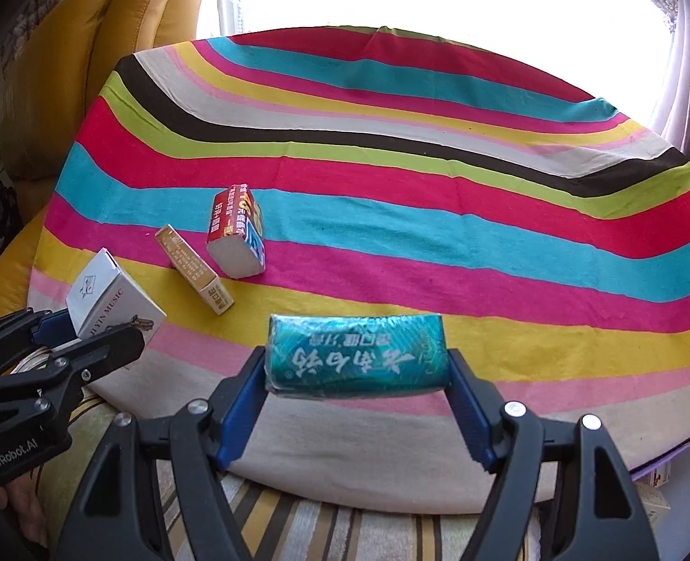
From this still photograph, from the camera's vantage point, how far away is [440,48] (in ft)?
1.214

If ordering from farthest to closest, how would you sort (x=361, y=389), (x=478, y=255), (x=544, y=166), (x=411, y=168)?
(x=544, y=166) → (x=411, y=168) → (x=478, y=255) → (x=361, y=389)

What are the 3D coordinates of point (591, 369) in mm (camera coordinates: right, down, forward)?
(181, 68, 144)

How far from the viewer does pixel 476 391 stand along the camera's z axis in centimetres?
8.3

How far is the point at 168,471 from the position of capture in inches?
4.32

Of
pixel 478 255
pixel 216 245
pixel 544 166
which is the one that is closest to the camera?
pixel 216 245

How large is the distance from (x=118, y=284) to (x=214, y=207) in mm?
99

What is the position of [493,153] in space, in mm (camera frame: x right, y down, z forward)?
(204, -175, 329)

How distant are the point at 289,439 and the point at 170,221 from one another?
22.1 cm

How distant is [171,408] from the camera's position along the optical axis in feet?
0.446

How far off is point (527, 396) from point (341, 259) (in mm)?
158

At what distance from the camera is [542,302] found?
182 mm

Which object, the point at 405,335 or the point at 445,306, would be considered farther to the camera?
the point at 445,306

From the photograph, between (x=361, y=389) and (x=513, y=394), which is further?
(x=513, y=394)

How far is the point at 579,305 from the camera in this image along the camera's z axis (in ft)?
0.585

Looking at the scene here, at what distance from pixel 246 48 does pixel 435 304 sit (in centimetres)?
58.9

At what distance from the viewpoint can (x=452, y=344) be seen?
16.4cm

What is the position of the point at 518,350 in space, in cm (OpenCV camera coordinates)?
(11.3, 4.7, 15.9)

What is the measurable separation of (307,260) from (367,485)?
151 millimetres

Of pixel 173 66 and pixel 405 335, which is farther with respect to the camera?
pixel 173 66

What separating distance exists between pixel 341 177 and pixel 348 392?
0.225m

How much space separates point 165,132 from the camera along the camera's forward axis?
31.2 centimetres

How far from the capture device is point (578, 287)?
0.190 metres
